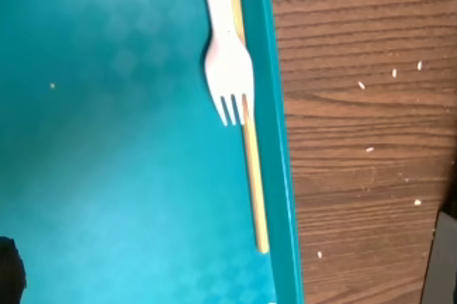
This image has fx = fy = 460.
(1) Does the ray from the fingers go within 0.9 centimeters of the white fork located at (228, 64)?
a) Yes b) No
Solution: b
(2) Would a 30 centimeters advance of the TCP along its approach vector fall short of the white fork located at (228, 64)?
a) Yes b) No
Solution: b
